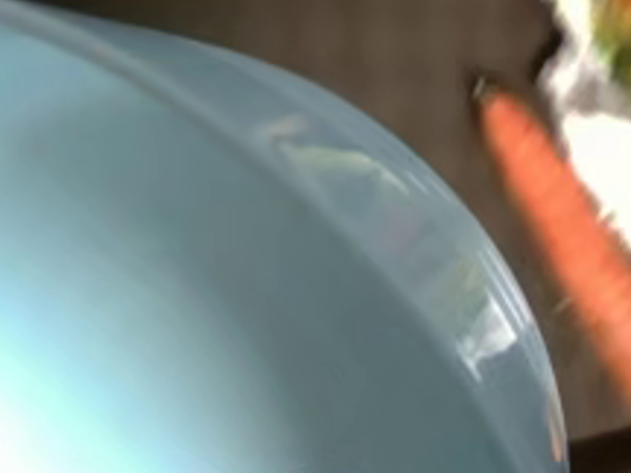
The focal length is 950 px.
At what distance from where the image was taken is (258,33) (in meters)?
0.248

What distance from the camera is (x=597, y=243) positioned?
0.272 meters

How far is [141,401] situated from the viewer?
5.11 inches

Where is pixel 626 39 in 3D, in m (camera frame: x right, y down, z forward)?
(0.083, -0.053, 0.244)

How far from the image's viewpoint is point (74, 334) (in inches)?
5.05

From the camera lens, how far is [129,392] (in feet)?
0.425

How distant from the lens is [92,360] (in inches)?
5.09

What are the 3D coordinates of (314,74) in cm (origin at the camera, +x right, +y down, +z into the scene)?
(0.1, -4.2, 25.5)

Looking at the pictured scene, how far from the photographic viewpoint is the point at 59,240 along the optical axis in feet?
0.405

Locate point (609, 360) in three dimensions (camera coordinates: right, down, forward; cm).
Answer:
(9.1, 3.9, 28.7)

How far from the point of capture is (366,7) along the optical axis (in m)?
0.258

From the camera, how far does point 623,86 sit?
0.250 m
